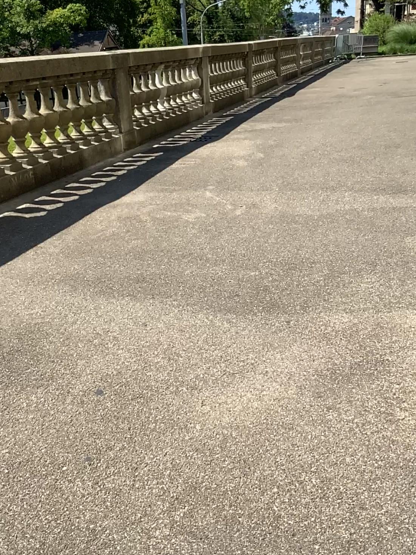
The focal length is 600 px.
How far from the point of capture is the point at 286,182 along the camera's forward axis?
4953 mm

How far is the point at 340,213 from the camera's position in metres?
4.11

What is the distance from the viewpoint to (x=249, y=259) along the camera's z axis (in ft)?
11.3

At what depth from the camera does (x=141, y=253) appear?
3633 millimetres

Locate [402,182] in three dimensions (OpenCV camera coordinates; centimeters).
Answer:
(152, -74, 471)

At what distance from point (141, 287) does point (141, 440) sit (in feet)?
4.31

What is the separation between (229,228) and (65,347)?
5.57ft

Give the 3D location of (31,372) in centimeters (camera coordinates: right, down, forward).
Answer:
(-69, 37, 238)

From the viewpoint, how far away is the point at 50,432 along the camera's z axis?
1998mm

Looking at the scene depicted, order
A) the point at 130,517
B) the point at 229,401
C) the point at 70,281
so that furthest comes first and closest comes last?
the point at 70,281, the point at 229,401, the point at 130,517

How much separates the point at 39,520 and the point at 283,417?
0.82 metres

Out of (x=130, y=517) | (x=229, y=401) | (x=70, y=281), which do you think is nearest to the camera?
(x=130, y=517)

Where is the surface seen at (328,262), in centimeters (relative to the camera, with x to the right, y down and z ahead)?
(67, -8, 332)

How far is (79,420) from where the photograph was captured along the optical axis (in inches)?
80.9

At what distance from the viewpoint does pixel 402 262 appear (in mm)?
3243

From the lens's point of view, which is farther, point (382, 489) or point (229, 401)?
point (229, 401)

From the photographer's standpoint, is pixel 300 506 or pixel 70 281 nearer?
pixel 300 506

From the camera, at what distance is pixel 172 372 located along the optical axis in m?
2.33

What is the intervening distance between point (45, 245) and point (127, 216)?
27.5 inches

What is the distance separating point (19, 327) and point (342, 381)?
4.88 ft

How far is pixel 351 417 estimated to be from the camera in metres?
1.97

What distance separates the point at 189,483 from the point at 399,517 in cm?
58
